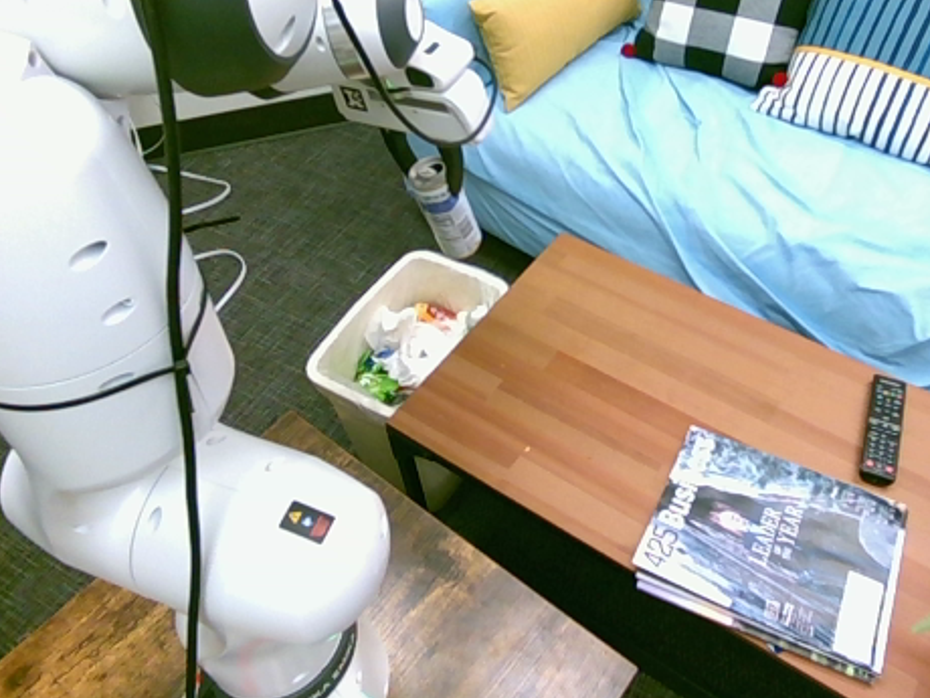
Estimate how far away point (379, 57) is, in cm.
70.4
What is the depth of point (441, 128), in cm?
87.8
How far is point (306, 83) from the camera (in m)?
0.725
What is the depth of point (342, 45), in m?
0.695
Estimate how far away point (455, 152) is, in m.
0.926
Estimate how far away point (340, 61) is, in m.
0.705
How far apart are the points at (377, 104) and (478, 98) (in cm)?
13.4
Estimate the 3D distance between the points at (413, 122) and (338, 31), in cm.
21.0
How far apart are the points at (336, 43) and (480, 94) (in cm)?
18.8
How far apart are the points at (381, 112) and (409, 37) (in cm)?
20.9
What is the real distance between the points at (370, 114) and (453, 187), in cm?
12.7
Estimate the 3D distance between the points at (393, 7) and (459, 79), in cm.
14.7
